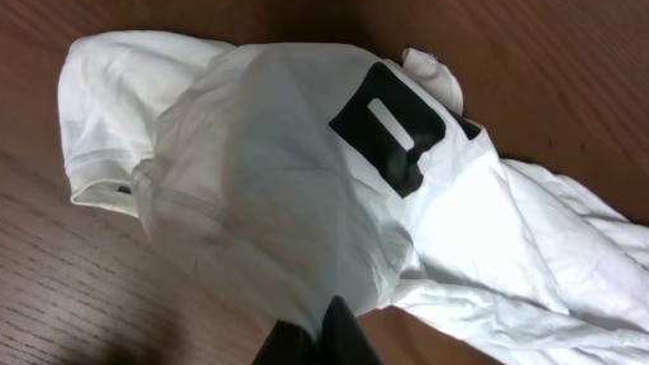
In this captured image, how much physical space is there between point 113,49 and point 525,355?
0.37 meters

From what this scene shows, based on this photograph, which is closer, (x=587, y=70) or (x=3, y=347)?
(x=3, y=347)

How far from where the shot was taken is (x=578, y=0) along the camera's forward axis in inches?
14.33

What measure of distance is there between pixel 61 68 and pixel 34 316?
0.14 meters

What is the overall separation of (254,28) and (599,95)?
314 mm

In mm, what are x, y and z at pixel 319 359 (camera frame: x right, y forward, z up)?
(-1, 77, -33)

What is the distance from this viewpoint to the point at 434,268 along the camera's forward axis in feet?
1.01

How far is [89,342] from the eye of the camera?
24.1 cm

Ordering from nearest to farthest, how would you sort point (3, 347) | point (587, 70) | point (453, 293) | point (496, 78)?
1. point (3, 347)
2. point (453, 293)
3. point (496, 78)
4. point (587, 70)

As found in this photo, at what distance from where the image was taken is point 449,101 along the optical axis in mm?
317

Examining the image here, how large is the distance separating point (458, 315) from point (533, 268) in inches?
3.02

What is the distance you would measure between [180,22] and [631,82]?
40.4 centimetres

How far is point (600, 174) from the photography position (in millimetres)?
373

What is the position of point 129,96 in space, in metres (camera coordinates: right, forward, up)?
(-0.114, 0.237, 0.050)

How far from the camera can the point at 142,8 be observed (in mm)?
248

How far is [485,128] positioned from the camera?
33.1 cm

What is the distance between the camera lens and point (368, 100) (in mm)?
261

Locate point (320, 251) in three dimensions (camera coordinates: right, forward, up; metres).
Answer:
(-0.001, 0.117, -0.020)

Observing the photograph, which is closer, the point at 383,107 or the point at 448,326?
the point at 383,107

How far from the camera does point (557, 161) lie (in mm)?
356

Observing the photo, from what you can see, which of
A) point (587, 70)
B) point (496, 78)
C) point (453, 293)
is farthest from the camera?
point (587, 70)

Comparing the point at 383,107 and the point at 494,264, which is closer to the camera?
the point at 383,107

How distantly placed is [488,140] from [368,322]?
158 millimetres
